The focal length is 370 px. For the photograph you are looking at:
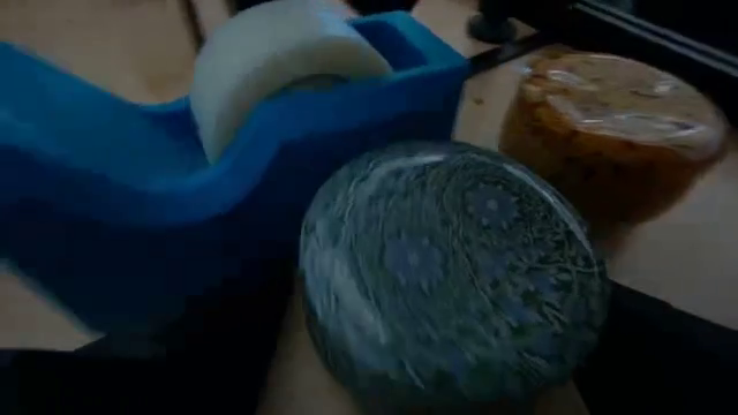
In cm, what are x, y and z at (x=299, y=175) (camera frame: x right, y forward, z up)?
(-1.6, 8.3, 0.7)

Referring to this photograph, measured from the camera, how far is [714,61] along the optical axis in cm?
18.5

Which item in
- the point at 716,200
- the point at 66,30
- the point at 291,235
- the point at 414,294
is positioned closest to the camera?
the point at 414,294

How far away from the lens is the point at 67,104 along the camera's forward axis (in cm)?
7.6

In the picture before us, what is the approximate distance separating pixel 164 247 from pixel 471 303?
6.1 cm

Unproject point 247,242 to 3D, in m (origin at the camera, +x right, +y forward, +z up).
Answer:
(-0.029, 0.086, -0.008)

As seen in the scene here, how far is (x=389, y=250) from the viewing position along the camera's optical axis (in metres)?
0.066

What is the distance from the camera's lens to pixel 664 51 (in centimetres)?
19.5

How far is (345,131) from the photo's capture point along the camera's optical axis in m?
0.082

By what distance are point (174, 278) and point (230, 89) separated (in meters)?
0.043

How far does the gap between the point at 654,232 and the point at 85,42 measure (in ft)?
0.841

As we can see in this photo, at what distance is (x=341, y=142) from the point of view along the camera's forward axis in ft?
0.272

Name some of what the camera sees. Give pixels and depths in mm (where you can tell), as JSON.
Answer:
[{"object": "amber-filled tub", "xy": [617, 128]}, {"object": "round patterned tin", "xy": [450, 271], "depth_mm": 65}, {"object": "blue tape dispenser", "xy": [174, 173]}]

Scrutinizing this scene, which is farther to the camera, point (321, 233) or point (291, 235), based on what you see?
point (291, 235)

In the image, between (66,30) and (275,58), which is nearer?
(275,58)

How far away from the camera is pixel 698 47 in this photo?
0.192m

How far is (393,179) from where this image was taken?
0.074 m

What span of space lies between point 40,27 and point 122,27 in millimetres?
38
